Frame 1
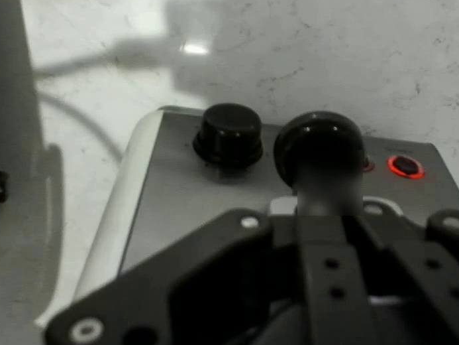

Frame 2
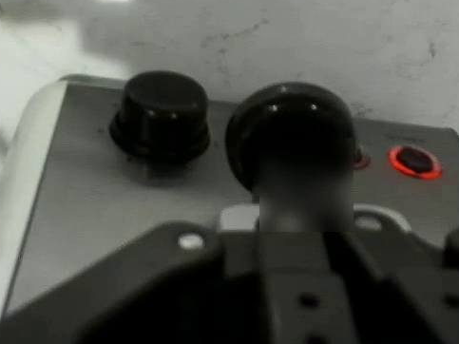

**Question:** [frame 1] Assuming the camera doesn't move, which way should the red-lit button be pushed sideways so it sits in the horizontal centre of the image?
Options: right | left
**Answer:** left

